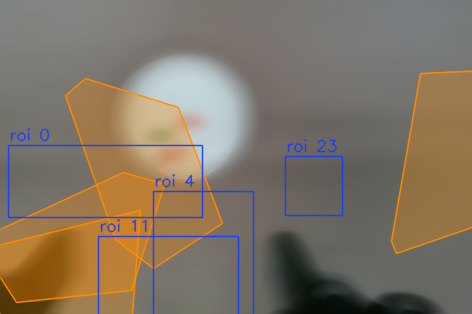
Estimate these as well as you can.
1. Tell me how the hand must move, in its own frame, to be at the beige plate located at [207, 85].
right 27 millimeters, up 66 millimeters, forward 377 millimeters
